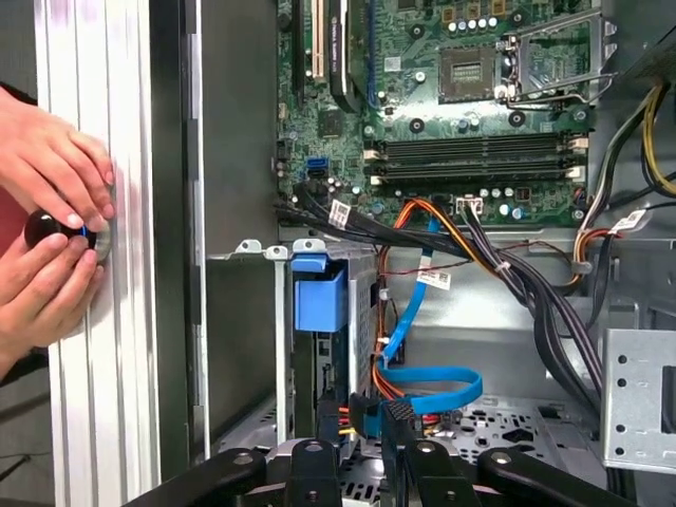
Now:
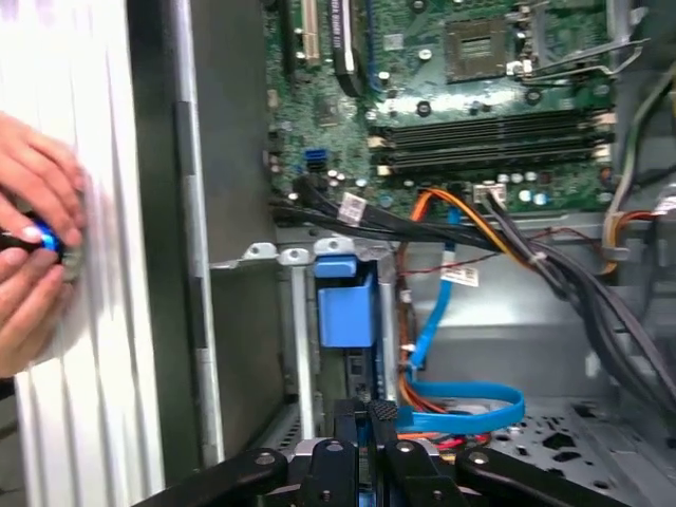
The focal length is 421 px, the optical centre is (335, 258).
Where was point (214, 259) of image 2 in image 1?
[213, 251]
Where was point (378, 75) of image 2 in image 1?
[377, 94]
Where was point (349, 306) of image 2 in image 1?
[319, 297]
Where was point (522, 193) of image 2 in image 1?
[502, 207]
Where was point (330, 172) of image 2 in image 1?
[329, 179]
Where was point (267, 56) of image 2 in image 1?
[280, 72]
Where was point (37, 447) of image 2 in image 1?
[62, 410]
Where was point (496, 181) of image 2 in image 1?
[478, 195]
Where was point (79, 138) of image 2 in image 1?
[111, 139]
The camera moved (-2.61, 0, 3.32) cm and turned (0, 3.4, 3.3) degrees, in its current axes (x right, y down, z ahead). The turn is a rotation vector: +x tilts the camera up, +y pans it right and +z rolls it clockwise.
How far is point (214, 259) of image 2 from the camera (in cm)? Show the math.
Same point in image 1: (213, 251)
Lens distortion: small
Without the rotation = (213, 251) rotated by (0, -3.4, -3.3) degrees = (185, 259)
Disparity in x = 185 - 214 = -29 px
Pixels from centre = 185 - 335 = -150 px
Depth = (focal length * move right - pixels from centre * move ahead) / disparity = (421 * (-2.61) - (-150) * 3.32) / (-29) = (-1098.81 - (-498)) / (-29) = -600.81 / (-29) = 20.7 cm
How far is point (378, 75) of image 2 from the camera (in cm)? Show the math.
Same point in image 1: (377, 94)
Lens distortion: small
Without the rotation = (377, 94) rotated by (0, -3.4, -3.3) degrees = (342, 93)
Disparity in x = 342 - 378 = -36 px
Pixels from centre = 342 - 335 = 7 px
Depth = (focal length * move right - pixels from centre * move ahead) / disparity = (421 * (-2.61) - 7 * 3.32) / (-36) = (-1098.81 - 23.24) / (-36) = -1122.05 / (-36) = 31.2 cm
